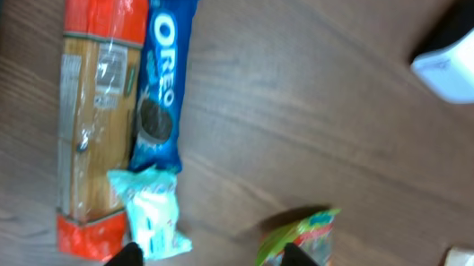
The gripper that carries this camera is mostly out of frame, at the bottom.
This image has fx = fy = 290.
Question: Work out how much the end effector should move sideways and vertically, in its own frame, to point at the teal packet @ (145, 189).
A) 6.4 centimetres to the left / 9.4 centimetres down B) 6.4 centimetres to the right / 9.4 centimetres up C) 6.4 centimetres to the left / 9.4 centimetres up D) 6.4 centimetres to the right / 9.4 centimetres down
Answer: A

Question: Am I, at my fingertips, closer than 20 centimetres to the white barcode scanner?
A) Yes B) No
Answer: B

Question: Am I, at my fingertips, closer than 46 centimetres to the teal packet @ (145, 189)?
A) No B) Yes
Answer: B

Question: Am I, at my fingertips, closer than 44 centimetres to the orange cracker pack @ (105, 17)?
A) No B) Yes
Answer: B

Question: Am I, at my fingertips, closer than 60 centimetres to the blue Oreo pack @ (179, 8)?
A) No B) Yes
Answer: B

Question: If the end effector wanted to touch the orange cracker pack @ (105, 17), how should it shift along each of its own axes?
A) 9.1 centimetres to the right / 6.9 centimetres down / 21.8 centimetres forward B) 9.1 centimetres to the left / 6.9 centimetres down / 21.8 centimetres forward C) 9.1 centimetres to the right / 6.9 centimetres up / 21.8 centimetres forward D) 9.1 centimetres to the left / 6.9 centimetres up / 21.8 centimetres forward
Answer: D

